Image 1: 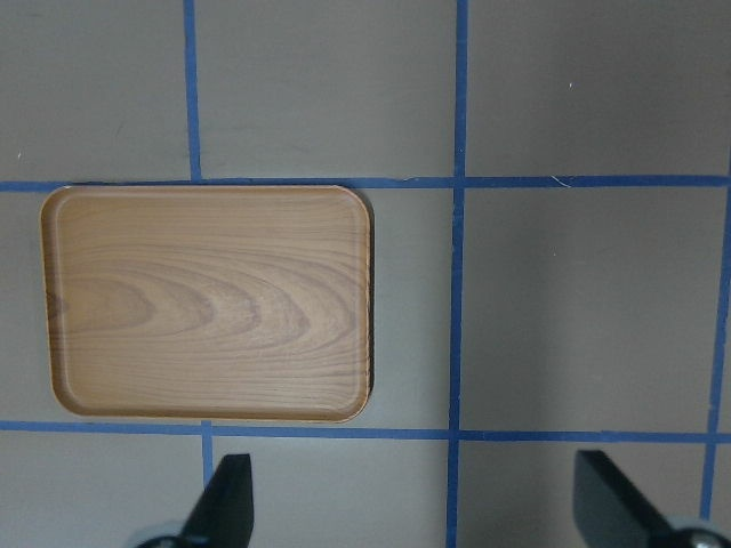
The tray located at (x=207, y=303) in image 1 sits 0.509 meters from the camera.
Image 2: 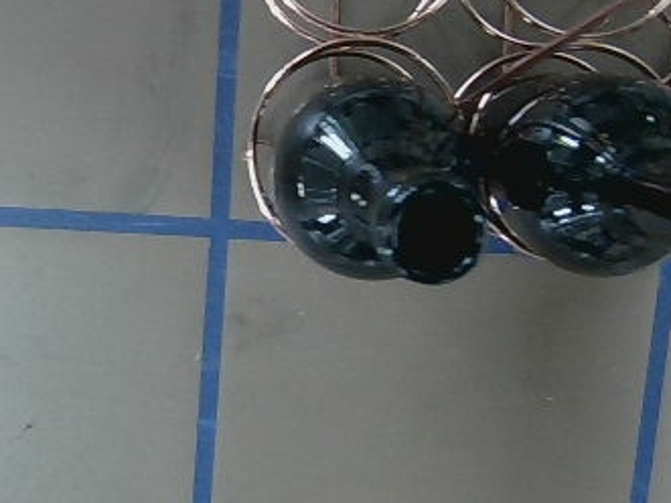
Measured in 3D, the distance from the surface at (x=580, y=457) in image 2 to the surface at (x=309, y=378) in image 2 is 0.155 meters.
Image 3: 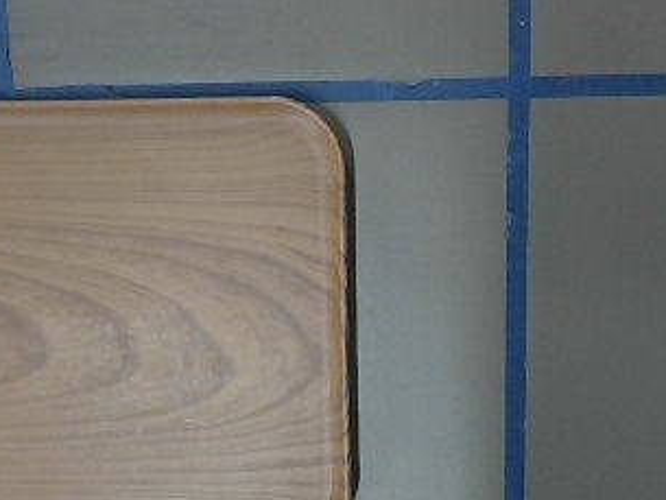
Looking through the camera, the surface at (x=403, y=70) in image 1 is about 0.475 meters away.
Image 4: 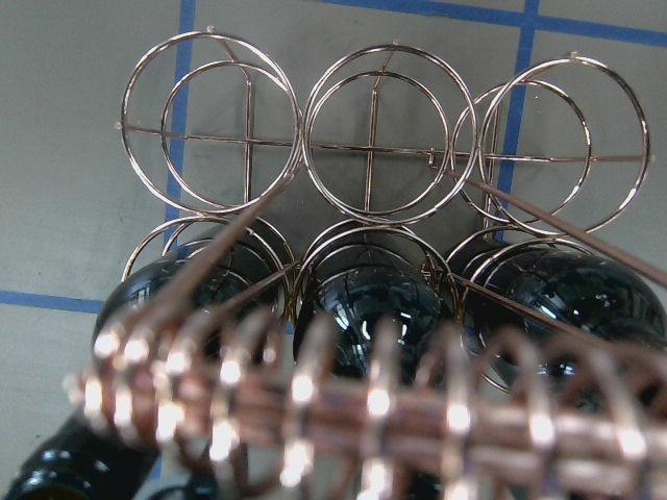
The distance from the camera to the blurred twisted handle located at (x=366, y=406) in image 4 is 0.100 meters.
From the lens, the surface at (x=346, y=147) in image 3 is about 0.485 meters away.
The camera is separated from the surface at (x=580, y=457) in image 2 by 0.518 meters.
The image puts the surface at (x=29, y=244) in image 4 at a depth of 0.356 meters.
